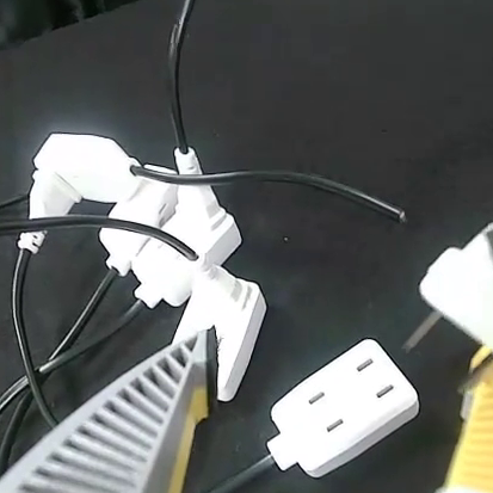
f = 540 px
Measured end to end, the outlet socket at (343, 410) is approximately 58 mm.
The distance separating the white plug at (482, 307) and the outlet socket at (343, 410) is roughly 109 mm.
The distance from the camera to the white plug at (482, 307) comes out to 104 mm.
From the lens, the outlet socket at (343, 410) is about 201 mm away.
